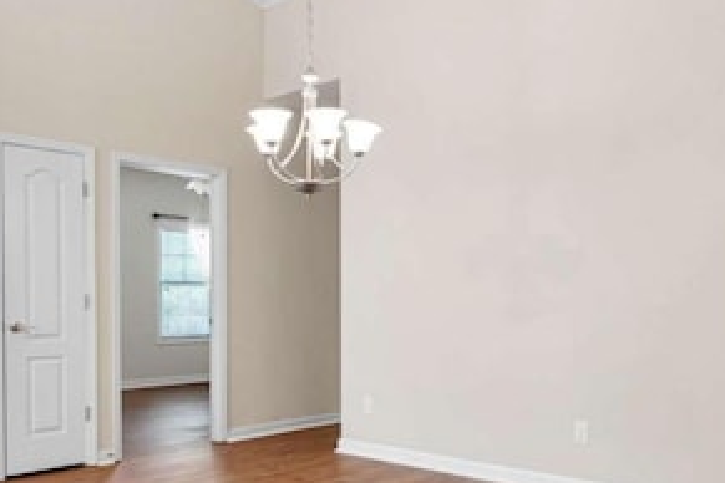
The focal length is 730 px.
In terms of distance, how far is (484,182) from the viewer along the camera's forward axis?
15.8 ft

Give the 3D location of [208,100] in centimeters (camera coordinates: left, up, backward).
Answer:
(125, 112, -608)

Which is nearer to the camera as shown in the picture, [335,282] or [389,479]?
[389,479]

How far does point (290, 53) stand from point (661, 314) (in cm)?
374

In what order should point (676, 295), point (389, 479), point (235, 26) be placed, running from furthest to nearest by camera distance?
point (235, 26)
point (389, 479)
point (676, 295)

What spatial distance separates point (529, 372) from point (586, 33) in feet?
6.72

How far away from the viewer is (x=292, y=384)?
6604 mm

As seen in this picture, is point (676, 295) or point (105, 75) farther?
point (105, 75)

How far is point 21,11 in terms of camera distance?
16.4ft

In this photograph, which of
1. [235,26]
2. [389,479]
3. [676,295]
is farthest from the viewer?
[235,26]

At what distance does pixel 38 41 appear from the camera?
510 centimetres

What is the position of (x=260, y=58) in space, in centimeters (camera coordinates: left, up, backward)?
(88, 156, -649)

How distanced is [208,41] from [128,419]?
12.0 ft

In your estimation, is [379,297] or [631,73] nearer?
[631,73]

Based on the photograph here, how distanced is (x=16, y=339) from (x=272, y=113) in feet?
8.83

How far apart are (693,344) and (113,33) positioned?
4.46 m

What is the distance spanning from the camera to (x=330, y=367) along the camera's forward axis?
6.98 metres

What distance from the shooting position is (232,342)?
611cm

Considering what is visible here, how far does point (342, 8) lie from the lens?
19.1 ft

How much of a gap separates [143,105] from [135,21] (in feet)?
2.02

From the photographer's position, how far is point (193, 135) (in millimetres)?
5955

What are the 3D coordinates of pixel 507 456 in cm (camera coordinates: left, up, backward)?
(-93, -139, -454)

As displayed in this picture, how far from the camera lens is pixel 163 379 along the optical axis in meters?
9.72
